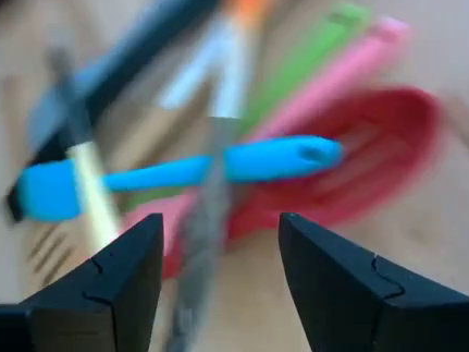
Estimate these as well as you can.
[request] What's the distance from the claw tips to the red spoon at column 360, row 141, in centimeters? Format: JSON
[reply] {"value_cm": 8.3}
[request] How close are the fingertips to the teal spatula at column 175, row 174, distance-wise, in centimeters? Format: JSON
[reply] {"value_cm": 7.9}
